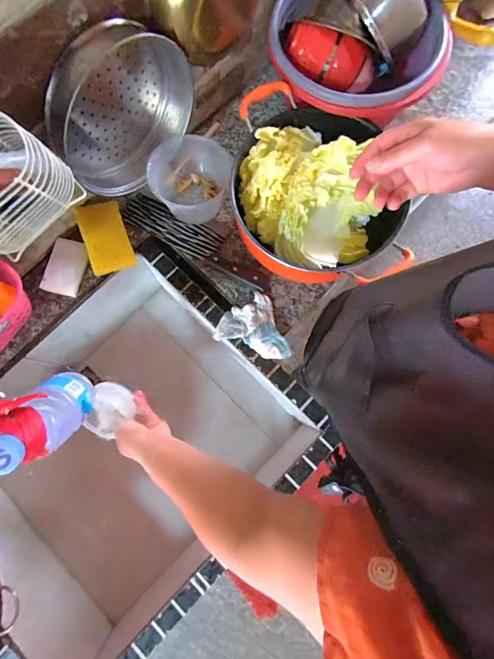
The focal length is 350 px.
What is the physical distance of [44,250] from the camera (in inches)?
25.45

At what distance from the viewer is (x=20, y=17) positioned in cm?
37.6

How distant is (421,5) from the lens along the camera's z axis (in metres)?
0.565

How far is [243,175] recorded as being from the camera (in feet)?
1.964

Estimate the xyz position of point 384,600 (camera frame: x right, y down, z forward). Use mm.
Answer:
(73, 144, 185)

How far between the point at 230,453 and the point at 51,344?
43.9 cm

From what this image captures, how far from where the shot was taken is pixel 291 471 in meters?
0.592

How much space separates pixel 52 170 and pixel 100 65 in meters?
0.165

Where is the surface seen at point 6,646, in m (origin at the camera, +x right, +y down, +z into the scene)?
(-0.389, 0.513, 0.565)

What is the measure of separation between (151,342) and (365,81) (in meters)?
0.682

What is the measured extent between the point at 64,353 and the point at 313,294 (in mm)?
536

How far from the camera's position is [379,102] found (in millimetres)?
567

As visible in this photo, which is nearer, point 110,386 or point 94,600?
point 110,386

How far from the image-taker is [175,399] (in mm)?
791

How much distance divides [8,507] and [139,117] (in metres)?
0.843

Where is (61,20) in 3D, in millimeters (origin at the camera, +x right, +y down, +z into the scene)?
(-217, -360, 404)

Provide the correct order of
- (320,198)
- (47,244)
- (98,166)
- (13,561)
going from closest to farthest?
(320,198), (98,166), (47,244), (13,561)

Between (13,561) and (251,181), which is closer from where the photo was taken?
(251,181)

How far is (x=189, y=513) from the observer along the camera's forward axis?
398 mm

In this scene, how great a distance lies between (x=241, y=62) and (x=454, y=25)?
39.2 cm

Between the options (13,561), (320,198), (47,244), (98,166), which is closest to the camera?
(320,198)

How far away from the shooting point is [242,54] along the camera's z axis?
0.670 m

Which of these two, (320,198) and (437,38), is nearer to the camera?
(320,198)
